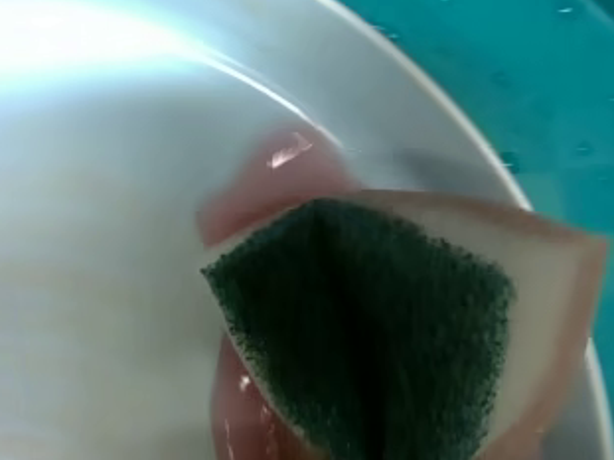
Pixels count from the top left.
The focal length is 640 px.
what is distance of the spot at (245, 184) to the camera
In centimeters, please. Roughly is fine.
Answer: 11 centimeters
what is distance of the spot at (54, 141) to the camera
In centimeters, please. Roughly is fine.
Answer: 11 centimeters
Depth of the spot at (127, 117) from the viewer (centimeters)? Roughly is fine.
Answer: 11 centimeters
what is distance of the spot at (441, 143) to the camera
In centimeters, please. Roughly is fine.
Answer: 11 centimeters
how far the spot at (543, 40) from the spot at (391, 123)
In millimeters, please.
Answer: 36 millimeters
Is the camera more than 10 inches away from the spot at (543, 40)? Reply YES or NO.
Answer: NO
